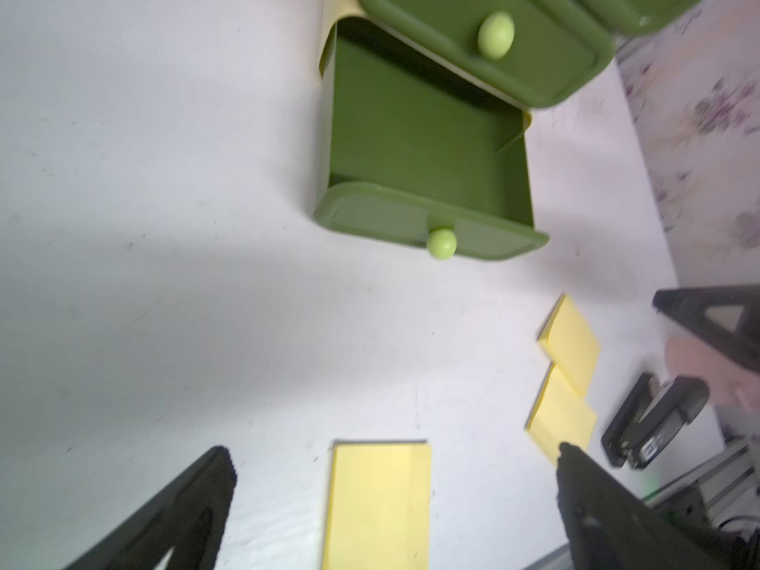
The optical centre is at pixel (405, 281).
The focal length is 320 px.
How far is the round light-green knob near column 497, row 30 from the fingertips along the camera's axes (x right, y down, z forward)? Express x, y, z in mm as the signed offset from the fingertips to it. (62, -203, 112)
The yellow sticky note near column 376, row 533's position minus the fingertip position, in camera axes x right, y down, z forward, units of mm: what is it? (-17, 108, 119)
